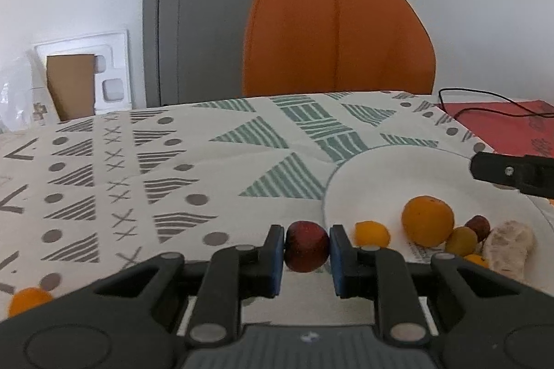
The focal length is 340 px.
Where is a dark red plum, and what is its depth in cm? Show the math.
Pixel: (307, 246)
Opposite edges: (304, 272), (310, 221)
Size in pixels = √((310 - 304)² + (272 - 221)²) = 51 px
Actual size ≈ 2.1 cm
Depth = focal length · actual size / size in pixels = 340 · 2.1 / 51 = 14.0 cm
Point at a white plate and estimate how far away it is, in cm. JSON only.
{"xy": [385, 176], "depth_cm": 29.4}
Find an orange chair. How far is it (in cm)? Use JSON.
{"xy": [335, 34], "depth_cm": 72.8}
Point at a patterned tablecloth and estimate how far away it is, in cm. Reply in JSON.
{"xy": [151, 167], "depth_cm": 29.0}
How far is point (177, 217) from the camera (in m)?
0.243
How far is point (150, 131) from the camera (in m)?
0.340
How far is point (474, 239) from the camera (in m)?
0.241
